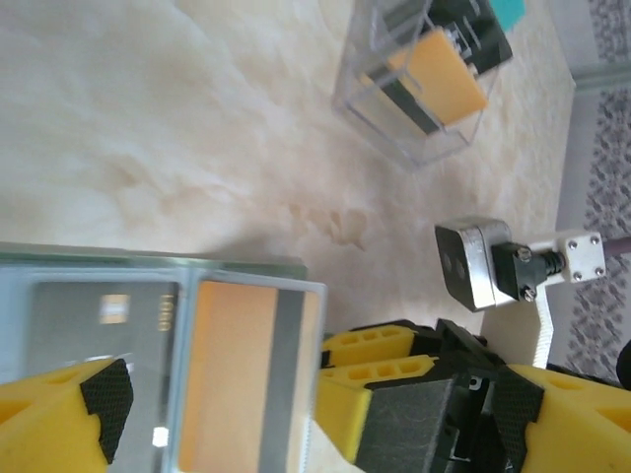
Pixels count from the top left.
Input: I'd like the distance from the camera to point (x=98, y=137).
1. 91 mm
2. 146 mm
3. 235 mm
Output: 2
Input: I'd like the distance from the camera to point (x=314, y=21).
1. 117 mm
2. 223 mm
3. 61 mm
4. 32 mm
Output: 2
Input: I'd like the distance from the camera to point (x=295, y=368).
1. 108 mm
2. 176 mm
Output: 2
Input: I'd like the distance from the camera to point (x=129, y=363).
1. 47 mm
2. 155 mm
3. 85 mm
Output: 2
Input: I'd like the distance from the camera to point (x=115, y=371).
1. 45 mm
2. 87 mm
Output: 2
